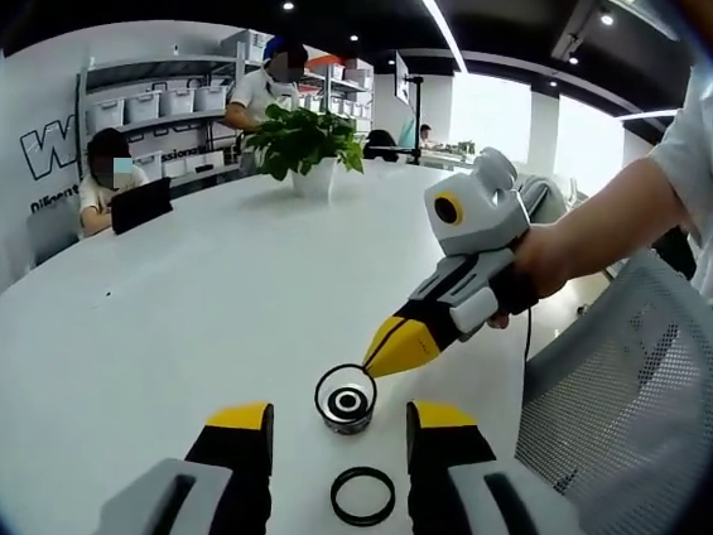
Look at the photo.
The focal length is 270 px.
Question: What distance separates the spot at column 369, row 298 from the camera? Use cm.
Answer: Its depth is about 35.1 centimeters.

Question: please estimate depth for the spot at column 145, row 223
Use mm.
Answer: Looks like 647 millimeters.

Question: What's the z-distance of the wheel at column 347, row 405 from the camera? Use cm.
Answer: About 18.8 centimeters from the camera.

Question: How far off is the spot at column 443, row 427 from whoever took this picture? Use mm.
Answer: Approximately 82 millimeters.

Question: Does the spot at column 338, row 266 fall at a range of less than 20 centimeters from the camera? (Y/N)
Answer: N

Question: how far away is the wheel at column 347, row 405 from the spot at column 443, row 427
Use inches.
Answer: approx 4.9 inches

